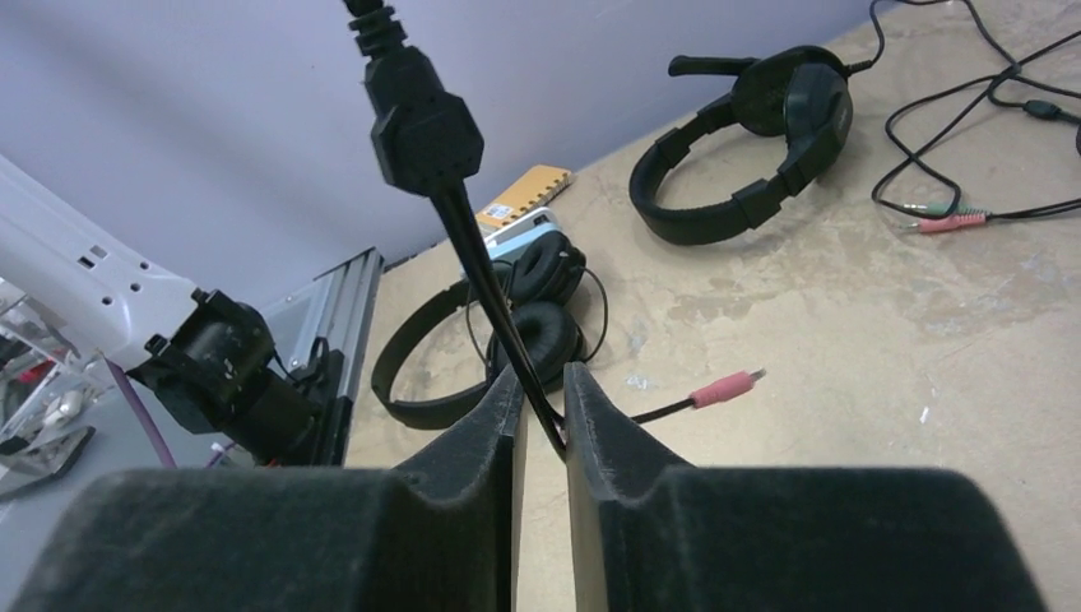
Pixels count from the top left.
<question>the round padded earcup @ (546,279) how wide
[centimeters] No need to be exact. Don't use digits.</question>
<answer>Six centimetres.</answer>
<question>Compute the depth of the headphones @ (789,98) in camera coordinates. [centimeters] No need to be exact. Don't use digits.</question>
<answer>Forty centimetres.</answer>
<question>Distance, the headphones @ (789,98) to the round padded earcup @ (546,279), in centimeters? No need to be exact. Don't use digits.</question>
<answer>Twenty-two centimetres.</answer>
